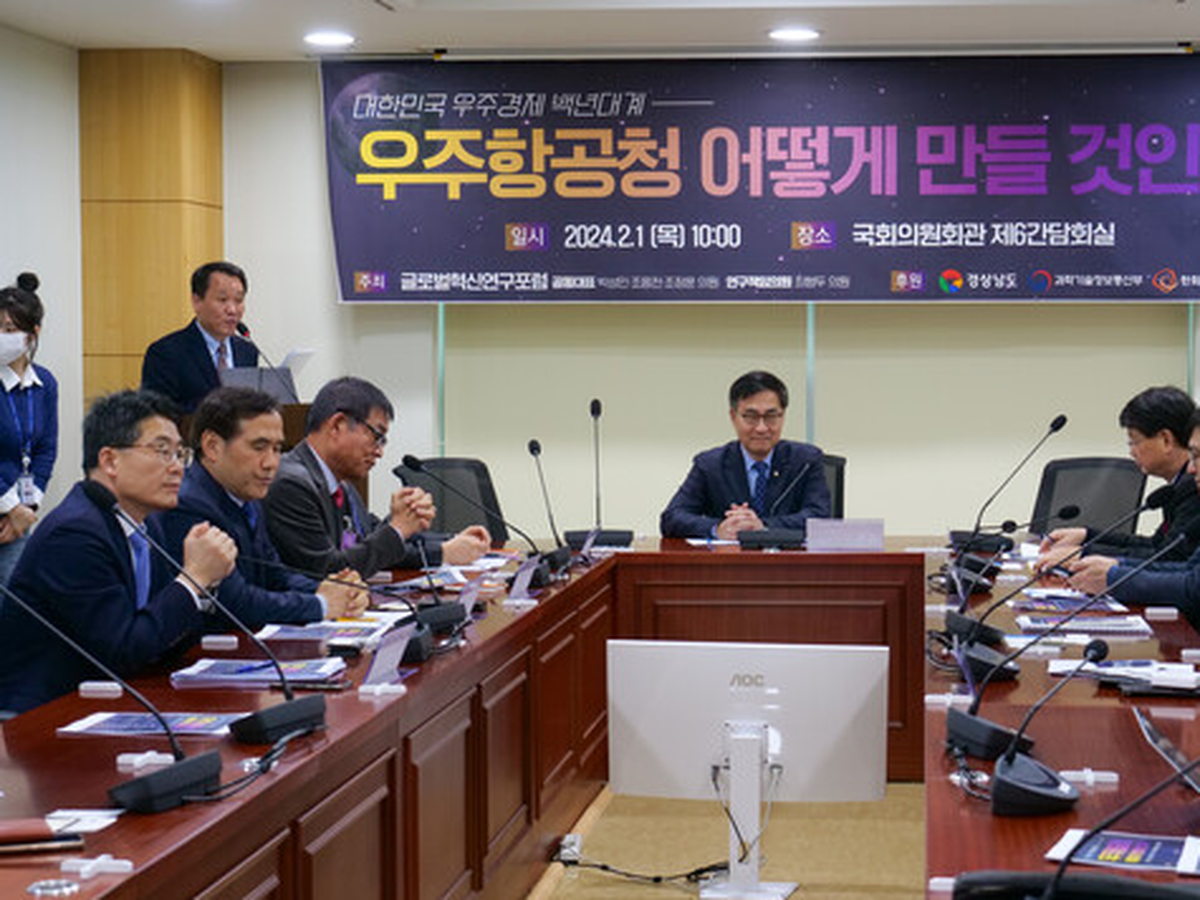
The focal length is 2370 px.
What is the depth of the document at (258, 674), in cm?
456.4
